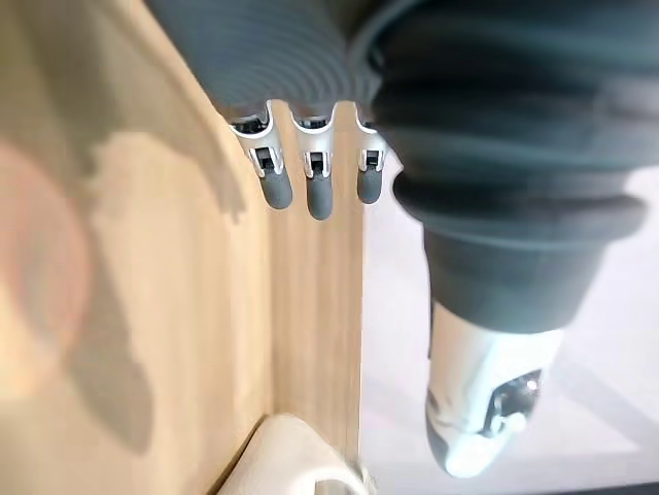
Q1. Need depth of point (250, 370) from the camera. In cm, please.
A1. 15.4 centimetres

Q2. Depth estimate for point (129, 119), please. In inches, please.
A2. 2.2 inches

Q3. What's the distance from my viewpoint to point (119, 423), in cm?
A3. 8.0 centimetres

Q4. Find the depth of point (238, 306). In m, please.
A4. 0.131 metres

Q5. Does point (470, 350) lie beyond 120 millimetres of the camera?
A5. nope

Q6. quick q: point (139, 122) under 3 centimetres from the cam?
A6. nope

